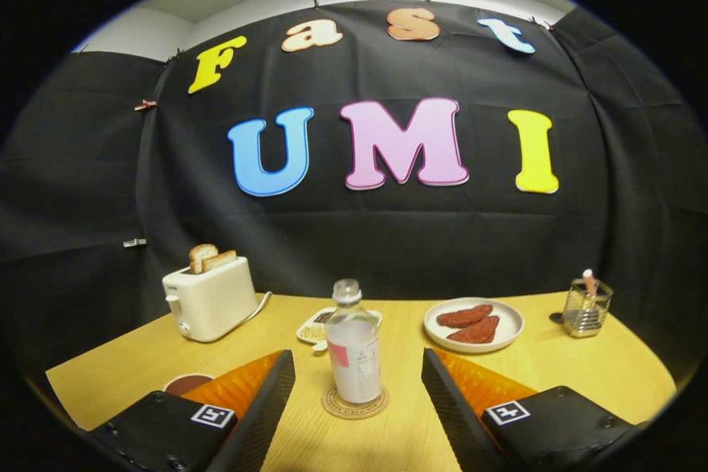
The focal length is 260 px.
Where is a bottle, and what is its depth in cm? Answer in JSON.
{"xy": [355, 344], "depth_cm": 24.7}
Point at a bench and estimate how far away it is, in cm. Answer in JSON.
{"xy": [559, 364], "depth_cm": 29.5}
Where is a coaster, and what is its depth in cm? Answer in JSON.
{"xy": [355, 403], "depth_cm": 26.4}
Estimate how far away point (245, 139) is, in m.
0.74
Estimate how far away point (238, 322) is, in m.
0.55
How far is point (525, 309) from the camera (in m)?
0.52
